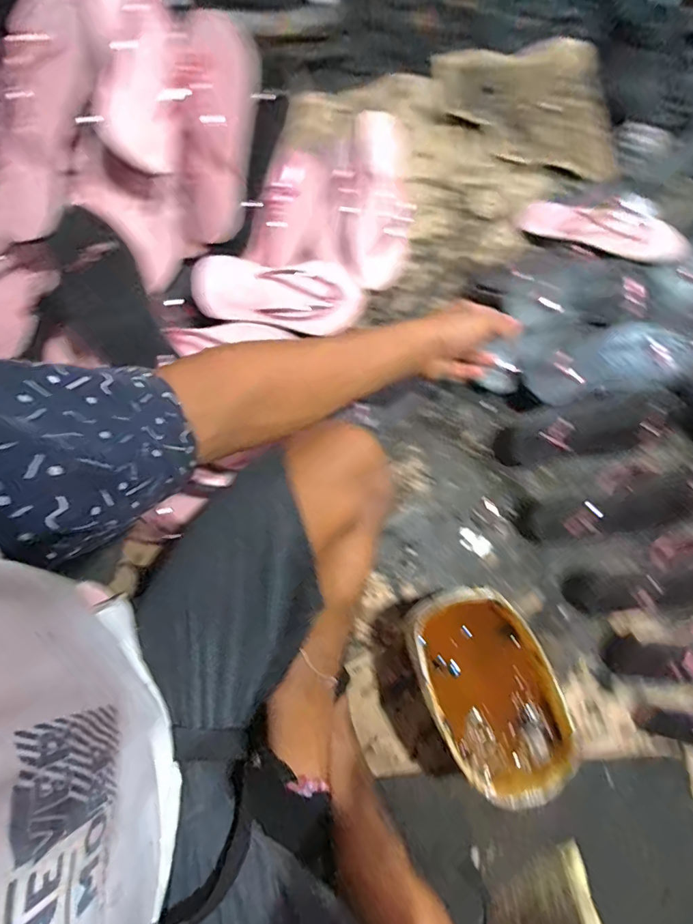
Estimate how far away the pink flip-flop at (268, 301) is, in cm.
58.8
